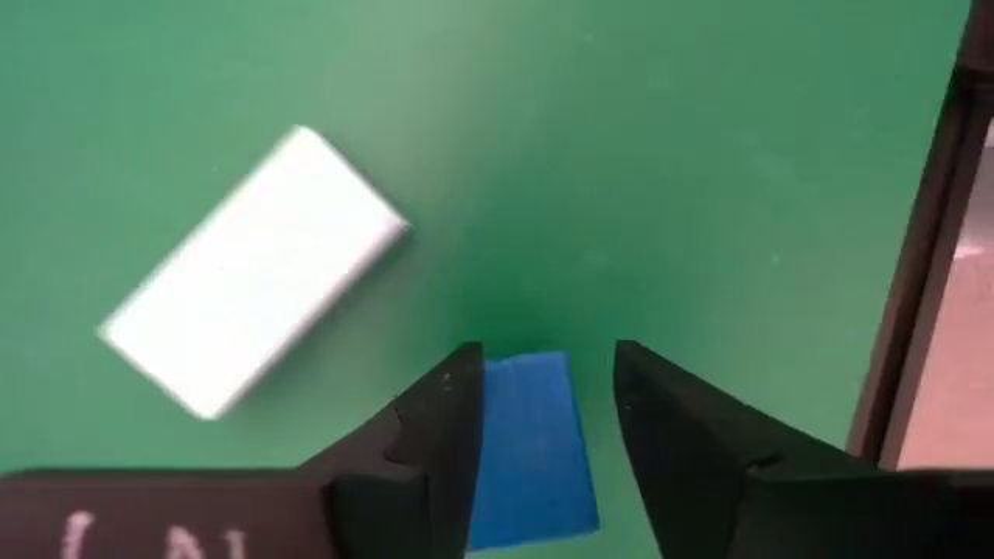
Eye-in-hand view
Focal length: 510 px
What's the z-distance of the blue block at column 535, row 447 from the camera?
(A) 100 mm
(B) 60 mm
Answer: A
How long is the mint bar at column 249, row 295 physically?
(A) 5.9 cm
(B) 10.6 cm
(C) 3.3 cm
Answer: A
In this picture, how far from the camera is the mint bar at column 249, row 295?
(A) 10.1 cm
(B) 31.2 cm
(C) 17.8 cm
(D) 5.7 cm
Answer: A
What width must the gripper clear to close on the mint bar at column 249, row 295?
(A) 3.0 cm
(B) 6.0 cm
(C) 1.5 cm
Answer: A
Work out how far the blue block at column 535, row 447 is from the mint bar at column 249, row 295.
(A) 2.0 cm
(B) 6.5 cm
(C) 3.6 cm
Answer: B
